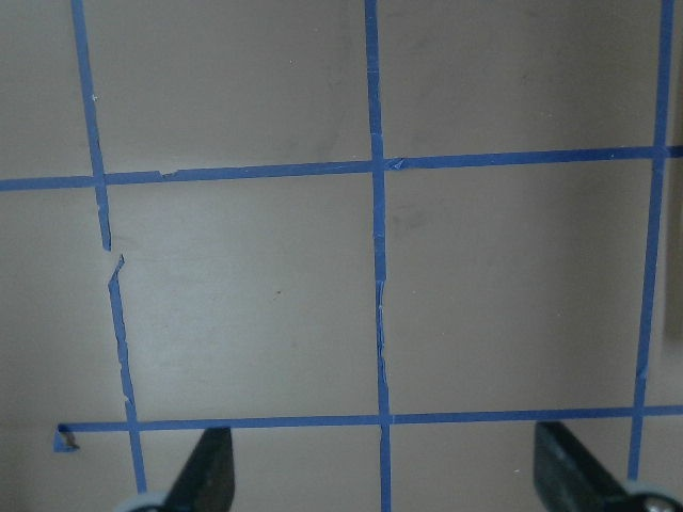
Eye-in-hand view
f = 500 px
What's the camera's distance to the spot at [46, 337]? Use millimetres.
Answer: 470 millimetres
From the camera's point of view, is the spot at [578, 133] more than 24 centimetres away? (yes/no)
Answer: yes
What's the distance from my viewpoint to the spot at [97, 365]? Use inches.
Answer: 18.7 inches
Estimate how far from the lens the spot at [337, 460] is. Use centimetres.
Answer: 48.7 centimetres
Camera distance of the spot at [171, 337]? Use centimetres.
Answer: 46.6 centimetres
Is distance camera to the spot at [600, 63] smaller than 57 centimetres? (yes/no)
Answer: yes
